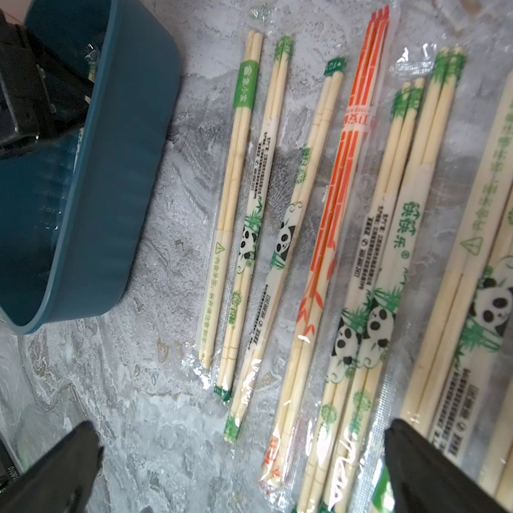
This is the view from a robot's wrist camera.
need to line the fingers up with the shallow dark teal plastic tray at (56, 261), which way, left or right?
left
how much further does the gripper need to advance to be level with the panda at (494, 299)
about 35 millimetres
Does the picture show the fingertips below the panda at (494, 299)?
yes
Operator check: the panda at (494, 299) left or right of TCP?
right
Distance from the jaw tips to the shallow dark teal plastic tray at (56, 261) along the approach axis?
about 105 millimetres
